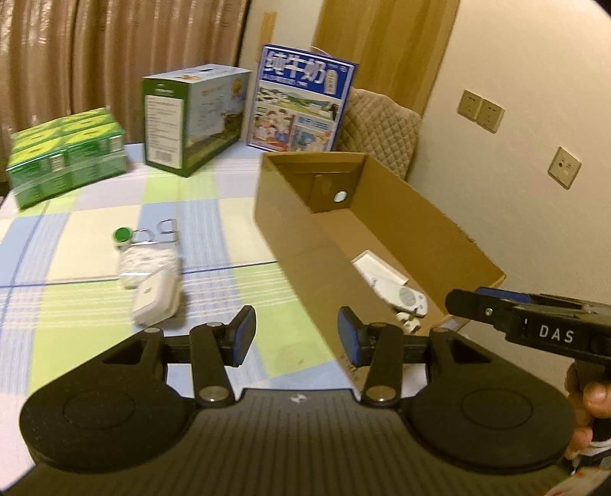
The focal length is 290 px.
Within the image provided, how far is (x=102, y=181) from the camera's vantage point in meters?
0.48

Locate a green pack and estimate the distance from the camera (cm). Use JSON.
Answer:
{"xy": [65, 152], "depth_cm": 37.9}

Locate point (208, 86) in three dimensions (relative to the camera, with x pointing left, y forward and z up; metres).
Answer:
(0.177, 0.481, 0.307)

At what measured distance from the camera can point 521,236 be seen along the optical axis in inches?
25.54

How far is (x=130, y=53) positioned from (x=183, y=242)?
1.29 metres

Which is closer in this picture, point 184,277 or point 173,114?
point 184,277

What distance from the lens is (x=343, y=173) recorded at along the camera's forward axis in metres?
0.51

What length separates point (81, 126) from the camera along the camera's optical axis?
45.0 centimetres

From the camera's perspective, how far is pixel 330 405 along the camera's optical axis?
57mm

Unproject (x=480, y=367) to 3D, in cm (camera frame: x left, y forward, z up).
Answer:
(-5.1, 6.2, -3.5)

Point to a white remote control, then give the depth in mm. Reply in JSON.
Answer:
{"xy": [406, 298], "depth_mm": 390}

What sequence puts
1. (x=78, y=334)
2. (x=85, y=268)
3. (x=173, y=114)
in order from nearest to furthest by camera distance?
(x=78, y=334)
(x=85, y=268)
(x=173, y=114)

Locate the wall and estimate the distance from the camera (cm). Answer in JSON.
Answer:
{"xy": [527, 113], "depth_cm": 55.5}

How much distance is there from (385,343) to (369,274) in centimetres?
36.3

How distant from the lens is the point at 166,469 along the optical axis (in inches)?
1.37

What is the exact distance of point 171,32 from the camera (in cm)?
99.9

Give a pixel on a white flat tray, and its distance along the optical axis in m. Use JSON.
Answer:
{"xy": [378, 268], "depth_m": 0.456}

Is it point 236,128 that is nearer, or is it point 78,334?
point 78,334

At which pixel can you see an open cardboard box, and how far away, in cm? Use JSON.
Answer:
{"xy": [428, 226], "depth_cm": 41.3}

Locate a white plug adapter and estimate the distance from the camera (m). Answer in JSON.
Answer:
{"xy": [154, 299], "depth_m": 0.272}

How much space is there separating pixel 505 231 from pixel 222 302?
32.04 inches

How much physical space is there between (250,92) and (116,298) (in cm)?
59.1

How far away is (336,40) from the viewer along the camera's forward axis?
2.051ft
